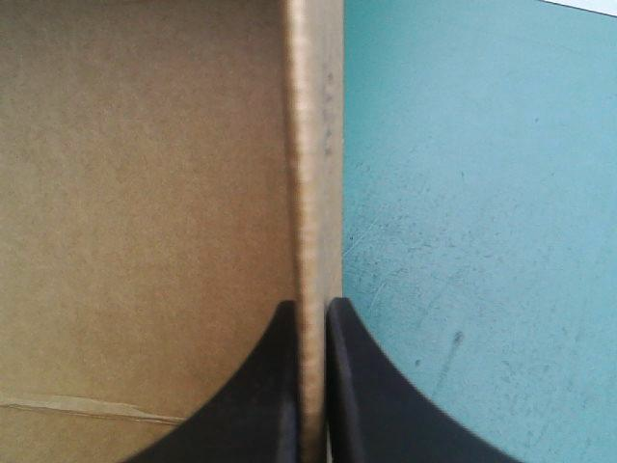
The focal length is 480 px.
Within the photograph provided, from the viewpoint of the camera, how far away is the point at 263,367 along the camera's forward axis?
0.09 m

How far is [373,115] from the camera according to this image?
472mm

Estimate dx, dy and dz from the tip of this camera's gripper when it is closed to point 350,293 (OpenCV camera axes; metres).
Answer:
(0.035, 0.041, 0.288)

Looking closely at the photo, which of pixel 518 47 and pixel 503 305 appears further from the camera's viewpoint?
pixel 518 47

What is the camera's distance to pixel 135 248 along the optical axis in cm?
18.7

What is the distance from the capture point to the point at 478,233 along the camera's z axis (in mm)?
415

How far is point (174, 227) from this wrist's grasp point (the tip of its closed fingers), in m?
0.08

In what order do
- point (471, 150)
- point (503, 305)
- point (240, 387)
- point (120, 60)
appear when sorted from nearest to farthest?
point (240, 387) → point (120, 60) → point (503, 305) → point (471, 150)

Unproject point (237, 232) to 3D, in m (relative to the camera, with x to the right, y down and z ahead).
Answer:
(-0.027, 0.009, 0.181)

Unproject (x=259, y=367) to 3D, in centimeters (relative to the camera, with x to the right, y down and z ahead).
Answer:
(-0.9, 2.9, 8.6)

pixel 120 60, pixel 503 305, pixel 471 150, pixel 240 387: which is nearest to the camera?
pixel 240 387

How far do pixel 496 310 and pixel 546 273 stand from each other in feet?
0.17

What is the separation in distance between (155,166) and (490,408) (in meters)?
0.32

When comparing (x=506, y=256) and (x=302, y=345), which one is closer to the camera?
(x=302, y=345)

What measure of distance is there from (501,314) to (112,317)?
1.010 ft

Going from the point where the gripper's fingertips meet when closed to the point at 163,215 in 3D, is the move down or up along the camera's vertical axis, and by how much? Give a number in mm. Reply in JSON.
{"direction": "up", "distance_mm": 30}

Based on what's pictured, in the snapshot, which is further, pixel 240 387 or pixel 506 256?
pixel 506 256

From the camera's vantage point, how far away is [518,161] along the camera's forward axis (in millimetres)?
435

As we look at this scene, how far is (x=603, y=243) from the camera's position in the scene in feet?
1.31

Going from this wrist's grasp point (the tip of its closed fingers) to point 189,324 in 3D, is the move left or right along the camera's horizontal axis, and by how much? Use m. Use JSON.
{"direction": "left", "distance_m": 0.049}

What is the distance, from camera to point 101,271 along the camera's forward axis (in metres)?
0.19

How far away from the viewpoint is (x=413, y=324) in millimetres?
394

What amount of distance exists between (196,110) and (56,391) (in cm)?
13.7

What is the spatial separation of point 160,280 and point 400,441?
144 millimetres

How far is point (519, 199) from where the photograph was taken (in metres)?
0.42

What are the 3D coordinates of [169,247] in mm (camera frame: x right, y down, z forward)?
(-54, 15, 186)
